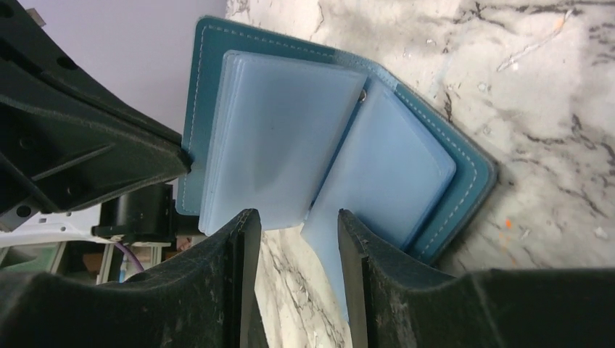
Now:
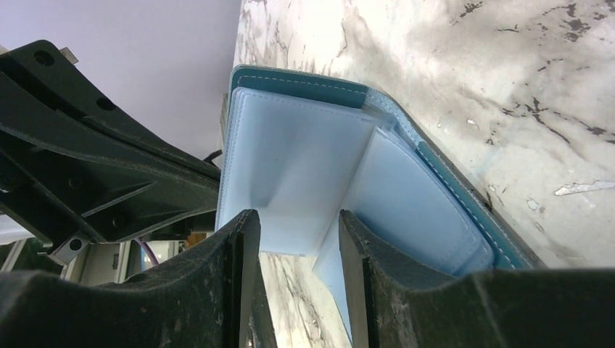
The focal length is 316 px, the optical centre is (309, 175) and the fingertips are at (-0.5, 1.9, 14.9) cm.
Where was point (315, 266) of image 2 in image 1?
[302, 231]
